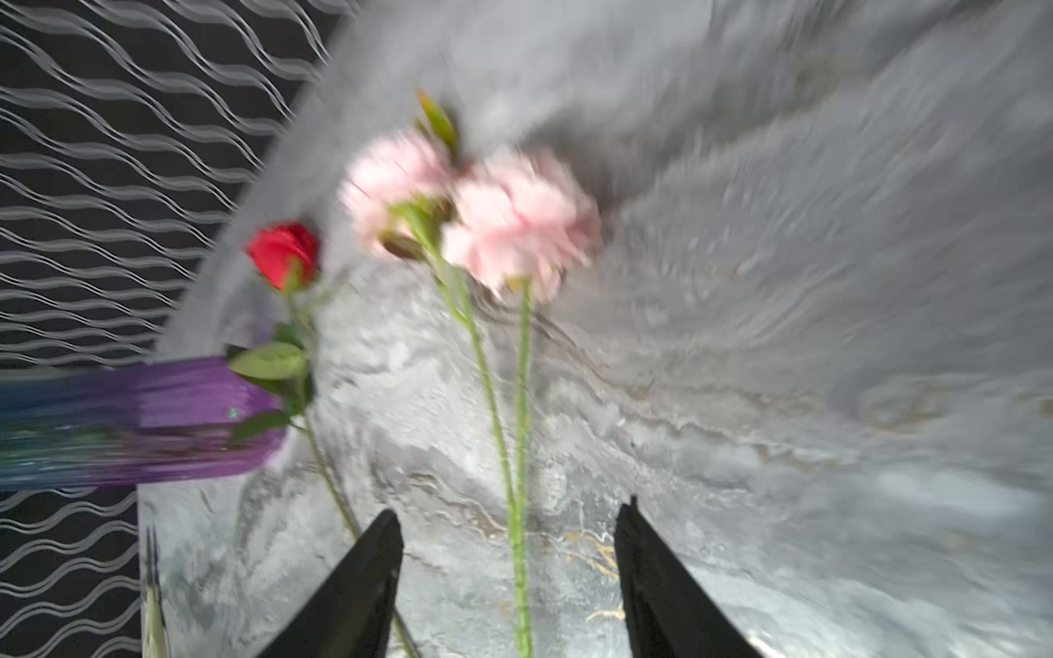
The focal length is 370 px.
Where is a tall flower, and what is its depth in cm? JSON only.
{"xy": [524, 231], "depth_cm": 16.6}
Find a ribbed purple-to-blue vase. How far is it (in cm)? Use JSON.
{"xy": [129, 426], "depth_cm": 26.8}
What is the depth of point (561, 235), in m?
0.165
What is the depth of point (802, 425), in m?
0.138
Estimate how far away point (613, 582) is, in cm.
17.2
